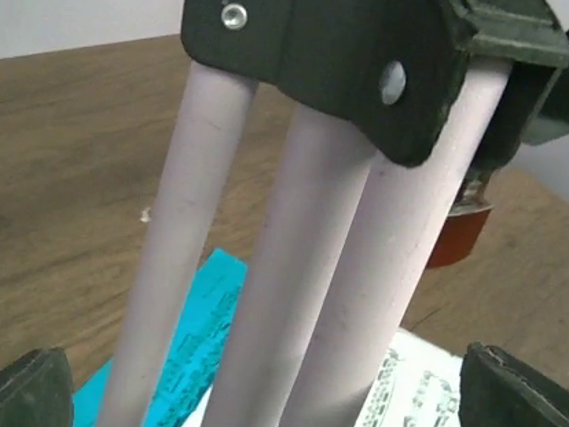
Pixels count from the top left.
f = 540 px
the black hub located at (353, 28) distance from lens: 89 mm
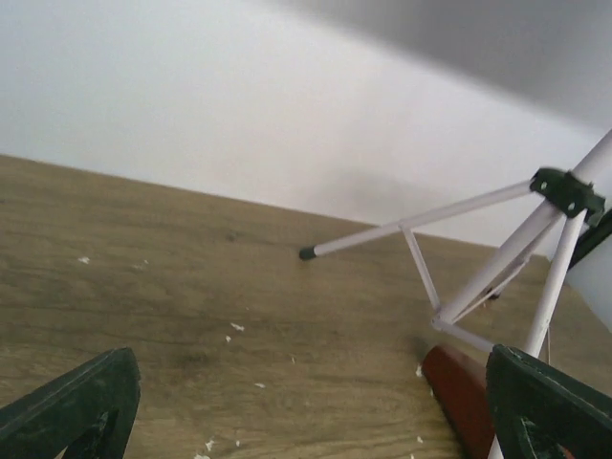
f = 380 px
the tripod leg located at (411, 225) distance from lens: 446 mm
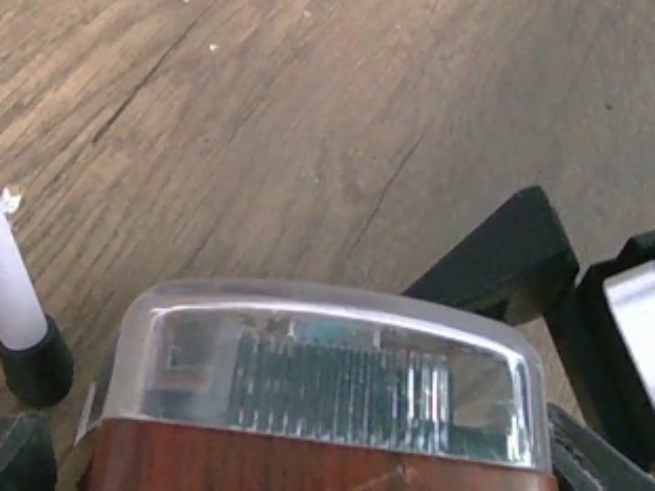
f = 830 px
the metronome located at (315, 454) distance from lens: 74 mm
